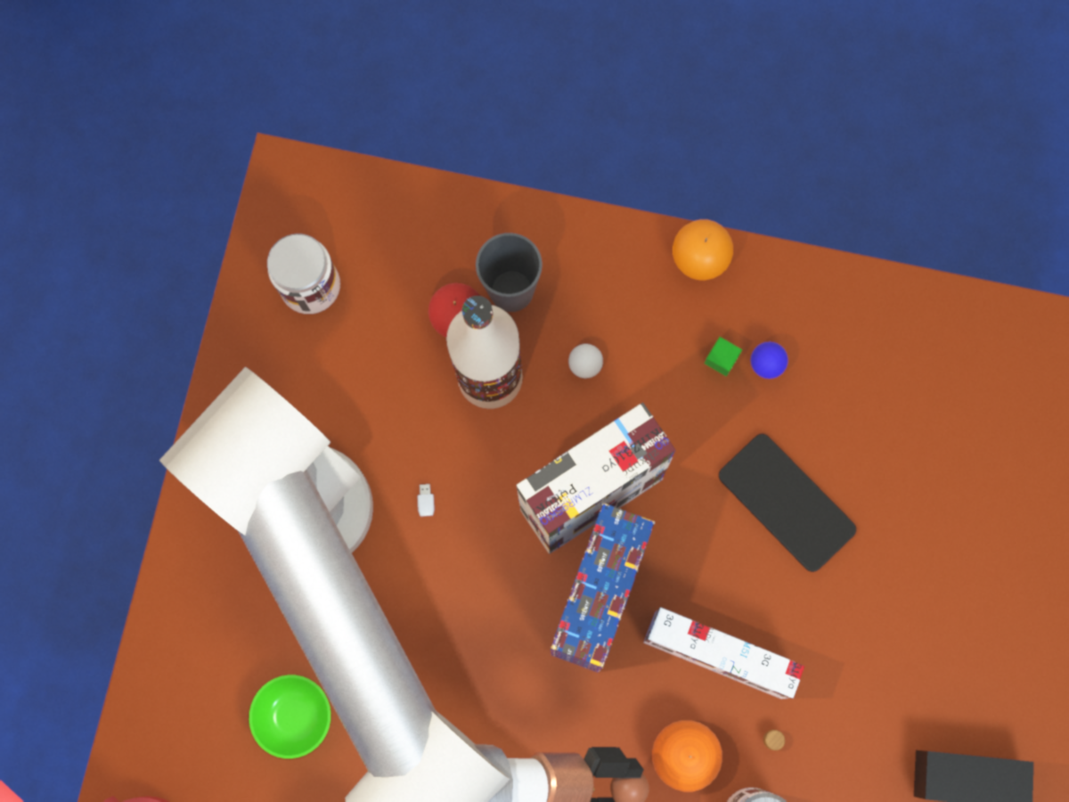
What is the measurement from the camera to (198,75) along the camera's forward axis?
273.6cm

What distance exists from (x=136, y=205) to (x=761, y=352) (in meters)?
1.384

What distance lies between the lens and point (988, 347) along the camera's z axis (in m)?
1.780

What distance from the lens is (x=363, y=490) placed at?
1720 millimetres

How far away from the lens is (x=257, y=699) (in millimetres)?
1684

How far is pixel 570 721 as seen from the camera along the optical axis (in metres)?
1.700

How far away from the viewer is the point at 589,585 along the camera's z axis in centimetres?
153.1

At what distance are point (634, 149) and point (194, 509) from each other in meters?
1.243

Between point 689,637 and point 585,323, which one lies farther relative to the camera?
point 585,323

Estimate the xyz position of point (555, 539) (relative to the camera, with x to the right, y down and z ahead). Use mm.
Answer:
(23, 149, 1630)

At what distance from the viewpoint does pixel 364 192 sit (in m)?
1.829

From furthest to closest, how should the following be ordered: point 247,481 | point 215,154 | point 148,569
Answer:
point 215,154 → point 148,569 → point 247,481

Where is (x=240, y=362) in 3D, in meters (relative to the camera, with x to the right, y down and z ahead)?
(-0.348, -0.046, 1.789)

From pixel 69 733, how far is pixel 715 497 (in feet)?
4.307

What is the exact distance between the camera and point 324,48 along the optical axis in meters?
2.743

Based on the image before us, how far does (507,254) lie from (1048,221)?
4.297 feet

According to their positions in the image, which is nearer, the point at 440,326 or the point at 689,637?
the point at 689,637
